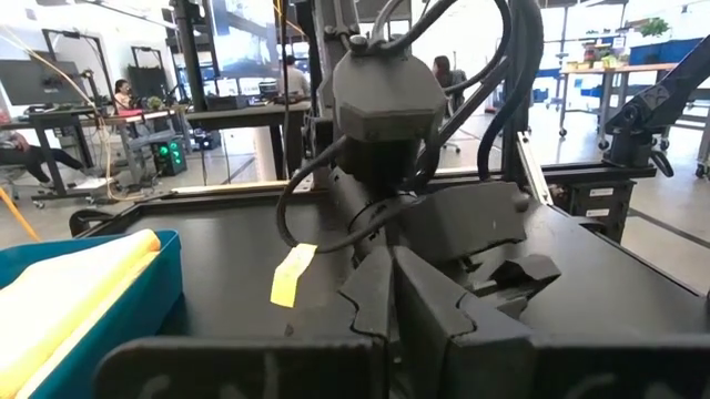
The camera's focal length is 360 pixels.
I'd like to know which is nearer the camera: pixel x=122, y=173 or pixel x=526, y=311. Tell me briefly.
Pixel x=526, y=311, I think.

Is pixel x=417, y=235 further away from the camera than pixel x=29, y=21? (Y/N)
N

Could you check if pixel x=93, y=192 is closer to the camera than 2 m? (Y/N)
N

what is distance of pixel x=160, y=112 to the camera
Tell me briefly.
4.35 m.

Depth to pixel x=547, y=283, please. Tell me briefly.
0.24 m.

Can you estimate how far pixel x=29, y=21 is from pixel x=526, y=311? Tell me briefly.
approx 4.98 m

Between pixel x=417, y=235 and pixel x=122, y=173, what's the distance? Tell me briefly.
My estimate is 4.94 m.

